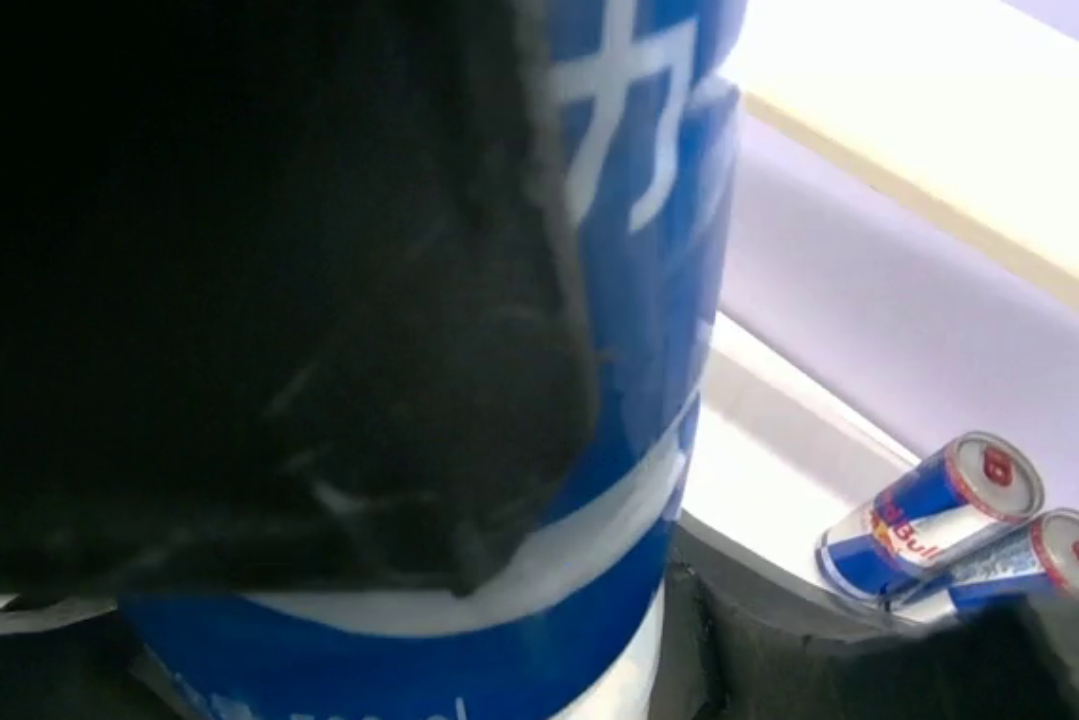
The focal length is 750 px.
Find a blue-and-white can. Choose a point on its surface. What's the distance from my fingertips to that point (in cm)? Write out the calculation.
Where the fingertips would meet: pixel (462, 469), depth ≈ 14.9 cm
Blue-and-white can: pixel (975, 489), depth ≈ 38.6 cm
Ahead = object depth - fingertip depth = 38.6 - 14.9 = 23.7 cm
Right of the fingertips ≈ 26.1 cm
Down from the fingertips ≈ 4.1 cm
Straight-line distance = √(ahead² + right² + down²) = √(23.7² + 26.1² + 4.1²) = 35.5 cm
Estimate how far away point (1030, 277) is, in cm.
25.9
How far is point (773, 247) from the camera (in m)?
0.635
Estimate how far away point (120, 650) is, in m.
0.062
